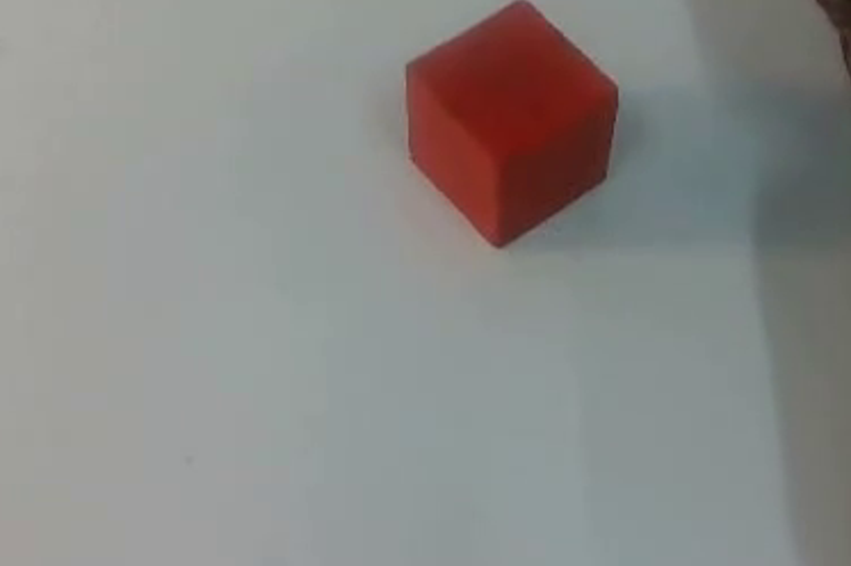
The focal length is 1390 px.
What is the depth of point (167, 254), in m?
0.45
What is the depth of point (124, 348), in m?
0.43
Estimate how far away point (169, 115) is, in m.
0.48
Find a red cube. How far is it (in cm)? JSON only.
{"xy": [512, 122], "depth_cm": 42.9}
